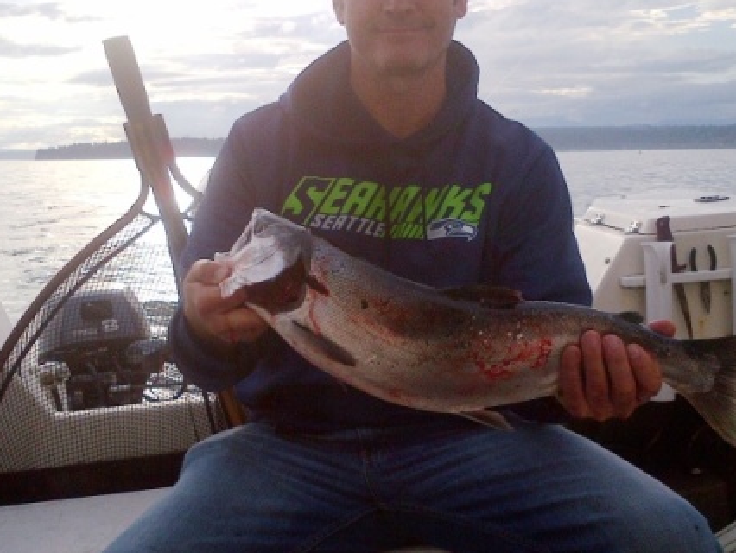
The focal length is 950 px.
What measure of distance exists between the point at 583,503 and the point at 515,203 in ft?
3.05

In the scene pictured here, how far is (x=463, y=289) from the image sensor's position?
221 centimetres

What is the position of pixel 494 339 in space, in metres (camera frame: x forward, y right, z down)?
(2.18, 0.29, 0.15)

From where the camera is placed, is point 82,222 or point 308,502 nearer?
point 308,502

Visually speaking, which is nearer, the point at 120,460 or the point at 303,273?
the point at 303,273

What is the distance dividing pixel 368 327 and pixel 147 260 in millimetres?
1485

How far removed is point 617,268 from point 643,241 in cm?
14

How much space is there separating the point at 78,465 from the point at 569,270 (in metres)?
1.80

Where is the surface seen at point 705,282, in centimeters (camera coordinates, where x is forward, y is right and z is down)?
(348, 125, 2)

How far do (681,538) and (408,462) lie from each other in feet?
2.29

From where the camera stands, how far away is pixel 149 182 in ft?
10.8

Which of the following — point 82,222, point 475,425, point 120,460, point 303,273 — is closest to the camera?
point 303,273

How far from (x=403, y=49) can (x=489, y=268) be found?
666mm

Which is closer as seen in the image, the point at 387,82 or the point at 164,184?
the point at 387,82

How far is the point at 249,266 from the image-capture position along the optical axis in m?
2.09

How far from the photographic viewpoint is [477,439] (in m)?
2.46

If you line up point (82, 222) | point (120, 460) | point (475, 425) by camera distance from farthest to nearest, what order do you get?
point (82, 222)
point (120, 460)
point (475, 425)

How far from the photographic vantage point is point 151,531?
84.3 inches

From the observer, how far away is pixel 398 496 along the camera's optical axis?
2.36 m

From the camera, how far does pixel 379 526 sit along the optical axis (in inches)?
93.5

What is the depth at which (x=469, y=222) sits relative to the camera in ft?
8.80

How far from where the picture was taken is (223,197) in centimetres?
271

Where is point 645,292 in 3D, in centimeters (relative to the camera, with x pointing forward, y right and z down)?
(346, 102, 6)
